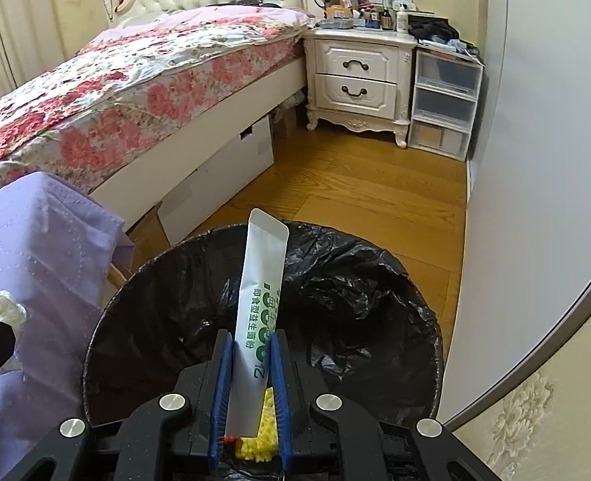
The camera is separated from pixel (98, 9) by eighty inches.
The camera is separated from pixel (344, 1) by fifty-six inches.
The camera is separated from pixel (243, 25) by forty-three inches.
